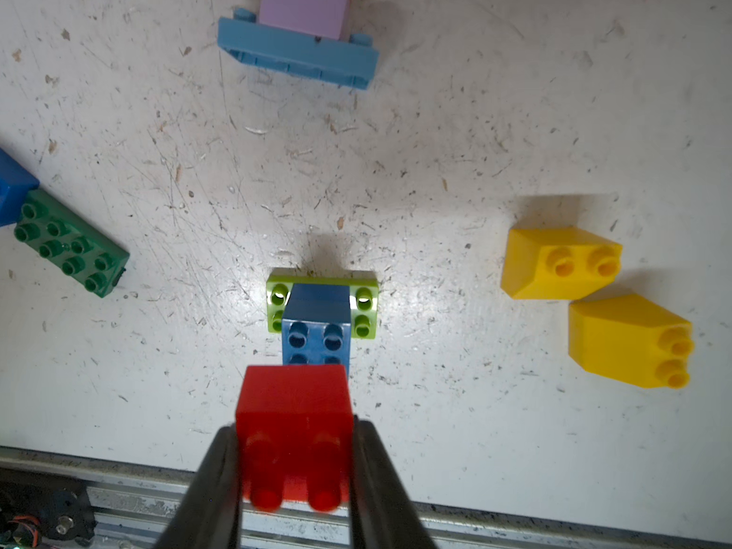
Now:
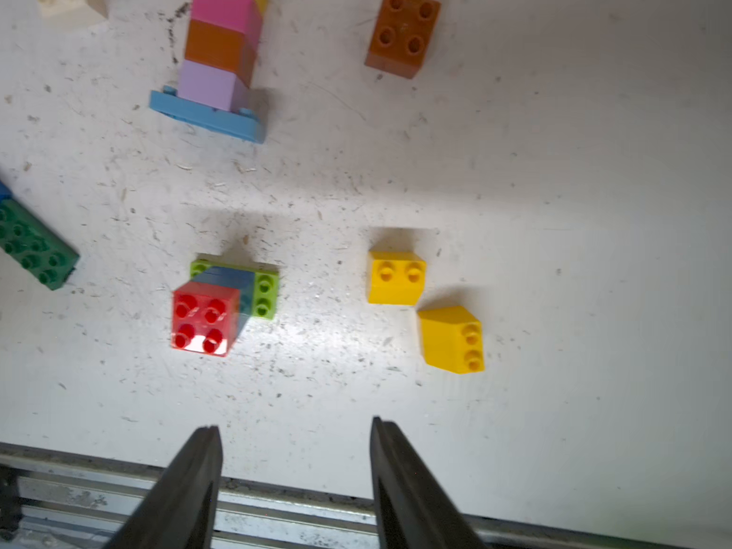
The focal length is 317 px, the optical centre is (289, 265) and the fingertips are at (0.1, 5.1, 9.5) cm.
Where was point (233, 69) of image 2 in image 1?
out of view
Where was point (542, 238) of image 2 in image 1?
out of view
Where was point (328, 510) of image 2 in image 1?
[433, 521]
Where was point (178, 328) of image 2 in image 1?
[290, 357]
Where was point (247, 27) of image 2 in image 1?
out of view
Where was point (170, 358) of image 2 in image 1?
[246, 367]
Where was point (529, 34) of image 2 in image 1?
out of view
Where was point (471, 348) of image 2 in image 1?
[671, 357]
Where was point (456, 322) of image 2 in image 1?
[652, 324]
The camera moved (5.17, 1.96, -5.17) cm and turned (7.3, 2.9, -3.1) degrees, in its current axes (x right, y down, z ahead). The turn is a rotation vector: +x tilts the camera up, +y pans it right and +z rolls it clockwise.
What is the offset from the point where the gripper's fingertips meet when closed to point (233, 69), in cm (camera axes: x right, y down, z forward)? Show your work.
In image 1: out of view, so can't triangulate
Depth ≈ 18.0 cm
Right of the camera ≈ -3.2 cm
Down from the camera ≈ -10.4 cm
Offset = (right, down, depth) − fingertips = (-3.2, -10.4, 18.0) − (0.1, 5.1, 9.5) = (-3.3, -15.5, 8.5) cm
Would the fingertips close on that exact spot? no
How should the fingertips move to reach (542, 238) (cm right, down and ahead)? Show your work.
In image 1: out of view, so can't triangulate
Depth ≈ 21.2 cm
Right of the camera = (x − centre x) × depth ÷ focal length = (542 − 289) × 21.2 ÷ 317 = 16.9 cm
Down from the camera = (y − centre y) × depth ÷ focal length = (238 − 265) × 21.2 ÷ 317 = -1.8 cm
Offset = (right, down, depth) − fingertips = (16.9, -1.8, 21.2) − (0.1, 5.1, 9.5) = (16.8, -6.9, 11.7) cm
Would the fingertips close on that exact spot? no
